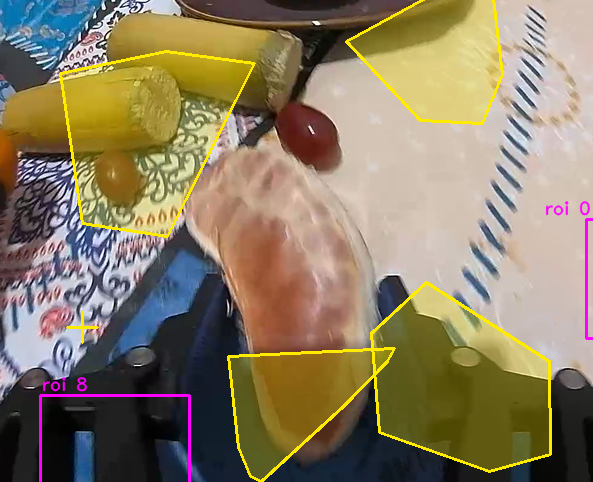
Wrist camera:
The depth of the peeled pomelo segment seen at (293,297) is 10.1 cm.
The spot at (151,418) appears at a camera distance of 6.7 cm.
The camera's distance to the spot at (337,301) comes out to 9.9 cm.
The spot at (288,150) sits 14.0 cm from the camera.
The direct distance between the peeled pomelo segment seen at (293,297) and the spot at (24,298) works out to 11.5 cm.
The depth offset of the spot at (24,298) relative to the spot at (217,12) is -4.5 cm.
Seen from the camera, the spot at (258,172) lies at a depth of 11.9 cm.
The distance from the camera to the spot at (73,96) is 13.9 cm.
